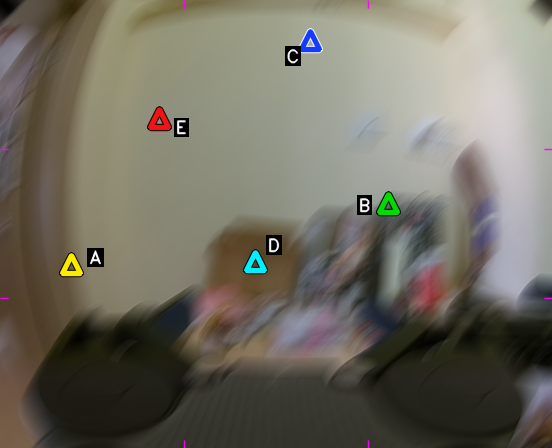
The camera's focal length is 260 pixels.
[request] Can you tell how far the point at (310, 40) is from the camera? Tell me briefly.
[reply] Looks like 0.626 meters.
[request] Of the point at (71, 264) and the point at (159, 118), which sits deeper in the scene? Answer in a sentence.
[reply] The point at (159, 118) is farther.
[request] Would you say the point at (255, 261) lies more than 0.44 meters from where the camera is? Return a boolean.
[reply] true
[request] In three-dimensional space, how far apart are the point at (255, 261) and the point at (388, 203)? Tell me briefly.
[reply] Roughly 0.377 meters in a straight line.
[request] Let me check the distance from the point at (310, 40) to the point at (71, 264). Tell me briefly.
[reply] 0.961 meters or so.
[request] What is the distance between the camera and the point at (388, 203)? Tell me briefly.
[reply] Maybe 0.632 meters.
